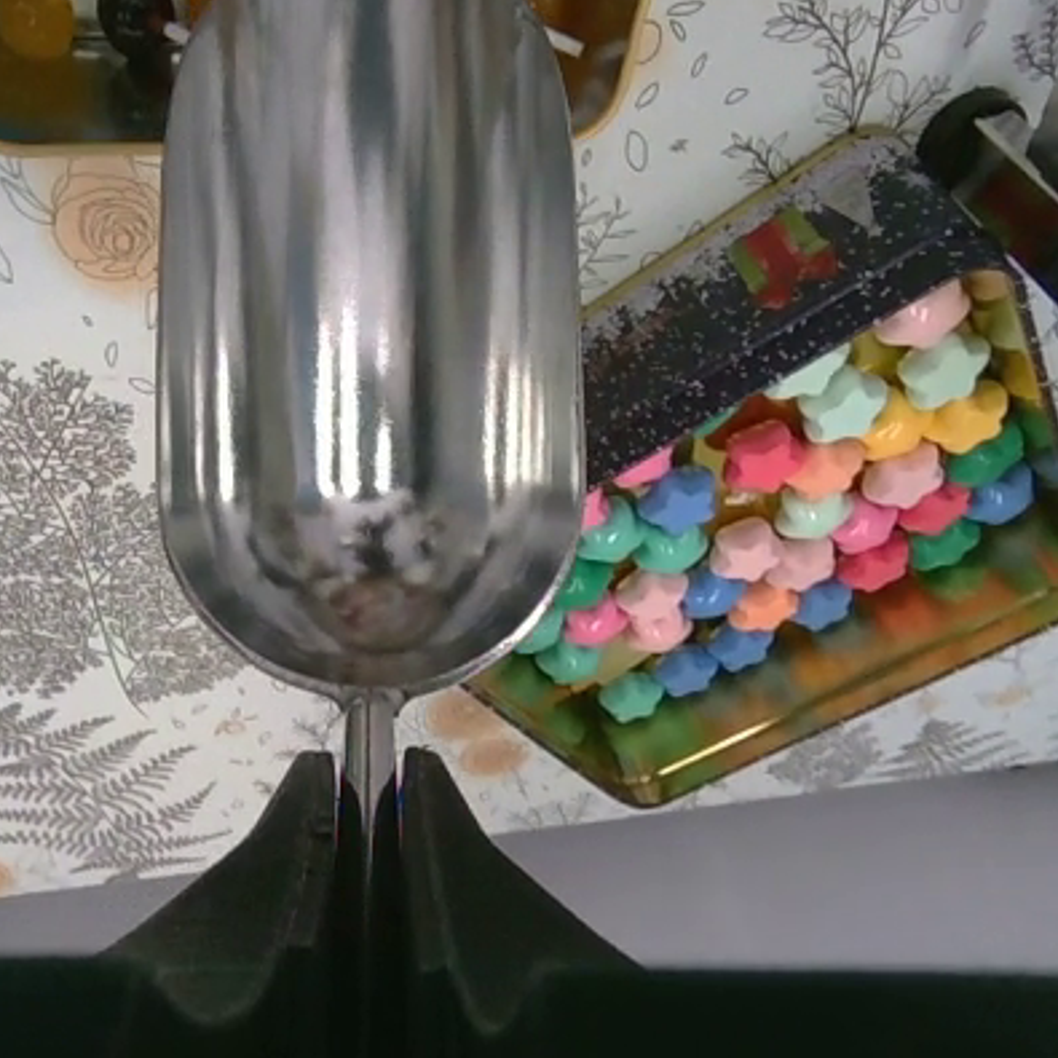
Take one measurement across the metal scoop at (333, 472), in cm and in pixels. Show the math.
Actual size: about 5.5 cm
Edge pixels: (159, 472), (579, 472)
Apparent size = 579 - 159 = 420 px
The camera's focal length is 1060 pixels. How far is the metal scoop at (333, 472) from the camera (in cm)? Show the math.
Distance = focal length * actual size / apparent size = 1060 * 5.5 / 420 = 13.9 cm
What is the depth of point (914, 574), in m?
0.370
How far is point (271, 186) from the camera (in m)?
0.131
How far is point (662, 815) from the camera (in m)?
0.571
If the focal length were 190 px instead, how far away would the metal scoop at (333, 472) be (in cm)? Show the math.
Distance = focal length * actual size / apparent size = 190 * 5.5 / 420 = 2.5 cm
